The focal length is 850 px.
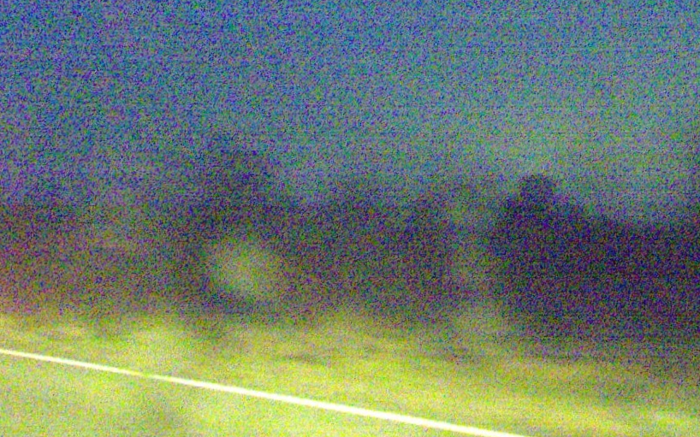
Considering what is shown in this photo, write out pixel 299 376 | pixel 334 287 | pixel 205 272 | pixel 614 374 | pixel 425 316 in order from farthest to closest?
pixel 205 272, pixel 334 287, pixel 425 316, pixel 299 376, pixel 614 374

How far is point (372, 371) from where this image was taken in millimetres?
11877

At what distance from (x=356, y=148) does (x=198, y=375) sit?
770cm

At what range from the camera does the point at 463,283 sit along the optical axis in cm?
1536

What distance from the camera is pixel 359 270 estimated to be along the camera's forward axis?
17.0 m

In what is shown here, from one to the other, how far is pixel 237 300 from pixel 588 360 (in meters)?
10.7

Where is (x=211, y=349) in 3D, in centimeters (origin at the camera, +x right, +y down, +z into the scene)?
(-243, 235, 1639)

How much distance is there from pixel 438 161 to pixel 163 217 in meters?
8.00

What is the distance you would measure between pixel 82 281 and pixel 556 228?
1334 centimetres

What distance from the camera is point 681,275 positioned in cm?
1229

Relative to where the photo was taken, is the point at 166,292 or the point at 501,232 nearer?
the point at 501,232

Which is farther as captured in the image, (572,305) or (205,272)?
(205,272)

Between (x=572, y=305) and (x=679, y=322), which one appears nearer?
(x=679, y=322)

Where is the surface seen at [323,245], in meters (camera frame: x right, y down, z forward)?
(-0.51, 0.59, 19.13)

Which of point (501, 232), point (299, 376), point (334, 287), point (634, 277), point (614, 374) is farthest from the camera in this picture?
point (334, 287)

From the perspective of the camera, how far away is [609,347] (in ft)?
34.9

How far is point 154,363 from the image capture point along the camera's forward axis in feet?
46.4

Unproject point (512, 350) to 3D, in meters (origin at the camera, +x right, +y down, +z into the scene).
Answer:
(2.40, 1.89, 12.40)

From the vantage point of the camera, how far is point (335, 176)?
18.5m

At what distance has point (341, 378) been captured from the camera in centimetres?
1143

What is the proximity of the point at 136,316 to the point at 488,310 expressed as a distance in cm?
1091

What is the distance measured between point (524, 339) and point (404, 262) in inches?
138

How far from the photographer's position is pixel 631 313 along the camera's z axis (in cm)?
1196
